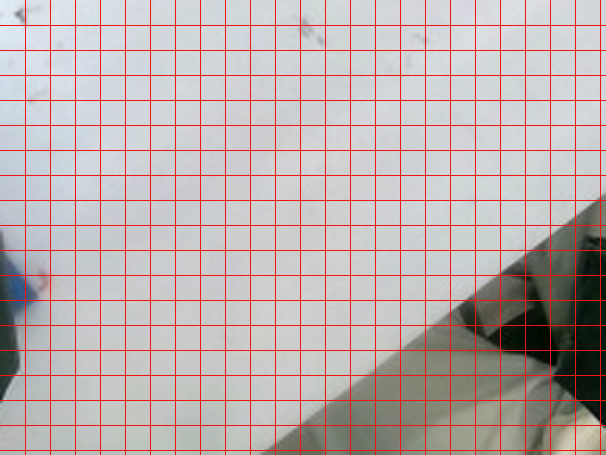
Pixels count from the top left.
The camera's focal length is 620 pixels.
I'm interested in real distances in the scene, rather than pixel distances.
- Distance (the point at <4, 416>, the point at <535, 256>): 0.42 m
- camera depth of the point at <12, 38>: 0.30 m
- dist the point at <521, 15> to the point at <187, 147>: 0.18 m
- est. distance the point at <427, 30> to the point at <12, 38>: 0.21 m
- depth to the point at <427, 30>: 0.33 m
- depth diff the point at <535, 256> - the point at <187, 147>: 0.22 m
